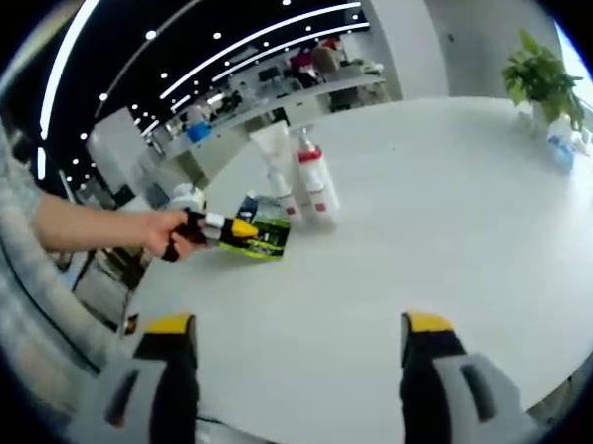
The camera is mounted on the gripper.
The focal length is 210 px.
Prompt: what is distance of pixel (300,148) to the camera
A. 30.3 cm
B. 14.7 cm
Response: A

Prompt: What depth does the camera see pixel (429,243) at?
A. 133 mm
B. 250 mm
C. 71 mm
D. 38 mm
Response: B

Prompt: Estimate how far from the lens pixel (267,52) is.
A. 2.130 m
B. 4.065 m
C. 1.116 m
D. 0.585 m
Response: B

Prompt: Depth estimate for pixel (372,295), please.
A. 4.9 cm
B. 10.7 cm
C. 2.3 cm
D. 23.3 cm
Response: D

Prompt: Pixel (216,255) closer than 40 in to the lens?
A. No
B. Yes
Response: B

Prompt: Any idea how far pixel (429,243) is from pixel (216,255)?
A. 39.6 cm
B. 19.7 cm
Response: A

